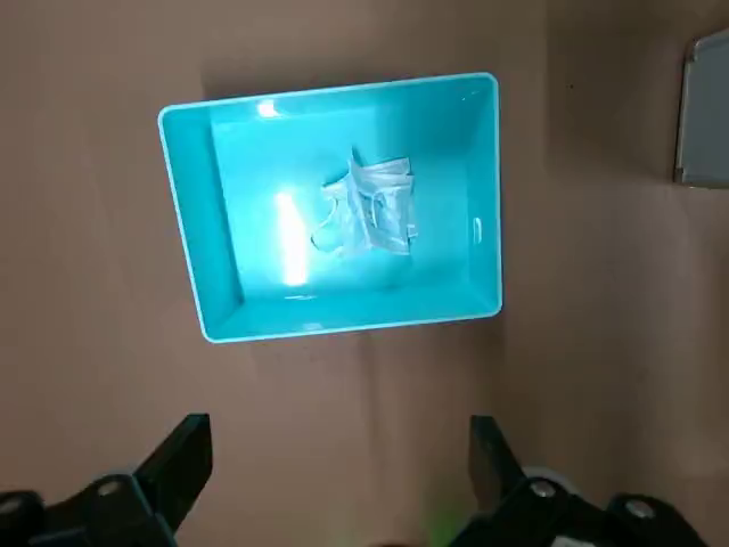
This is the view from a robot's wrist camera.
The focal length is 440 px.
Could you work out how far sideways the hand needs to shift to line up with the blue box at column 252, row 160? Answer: 13.3 centimetres left
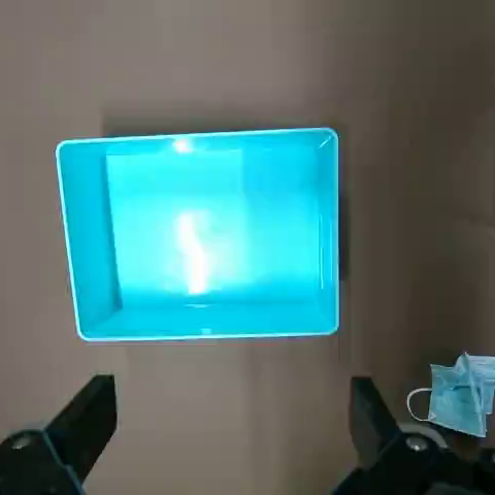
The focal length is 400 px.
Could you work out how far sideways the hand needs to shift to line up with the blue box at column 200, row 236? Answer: 7.8 centimetres left
